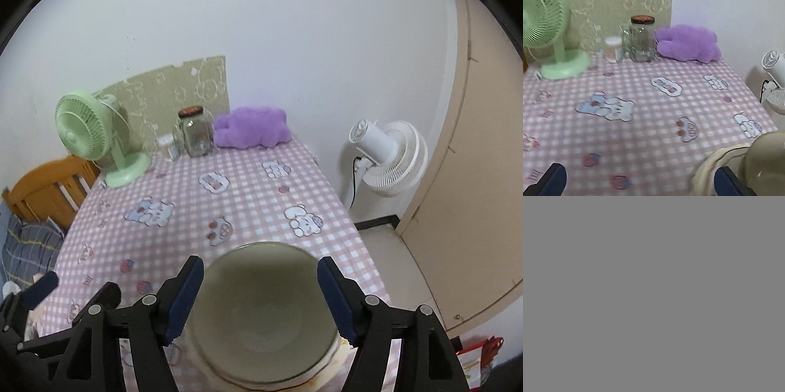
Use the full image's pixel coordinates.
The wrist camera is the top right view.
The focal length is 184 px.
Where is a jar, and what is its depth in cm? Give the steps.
Position in the image: (642, 39)
Edge pixels: (621, 39), (655, 38)
Size in the image = √((655 − 621)² + (39 − 38)²) = 34 px
Real size ≈ 10.0 cm
Depth = focal length × real size / size in the image = 184 × 10.0 / 34 = 54.1 cm
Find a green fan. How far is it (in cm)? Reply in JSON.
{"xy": [536, 18], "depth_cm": 32.6}
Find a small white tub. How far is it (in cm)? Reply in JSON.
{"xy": [613, 49], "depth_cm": 52.8}
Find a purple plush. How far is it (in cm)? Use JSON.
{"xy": [688, 44], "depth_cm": 54.7}
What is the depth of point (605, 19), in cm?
55.4
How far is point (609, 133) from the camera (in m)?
0.35
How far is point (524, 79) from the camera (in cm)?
49.5
